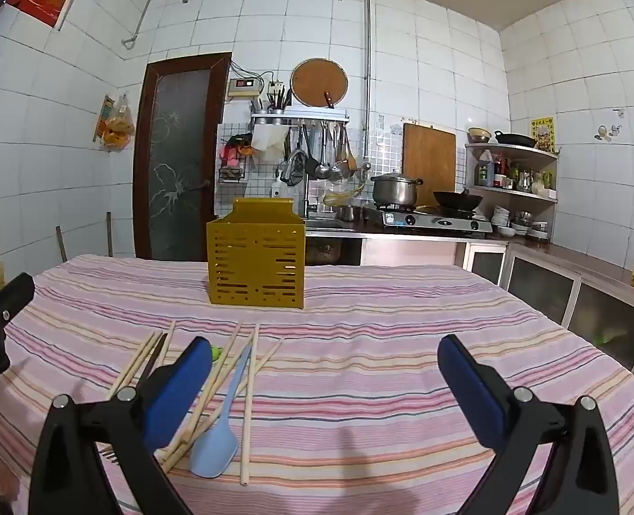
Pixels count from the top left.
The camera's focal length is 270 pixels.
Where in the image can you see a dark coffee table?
not found

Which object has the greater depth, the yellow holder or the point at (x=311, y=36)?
point at (x=311, y=36)

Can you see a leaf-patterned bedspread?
no

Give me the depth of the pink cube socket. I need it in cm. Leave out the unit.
not visible

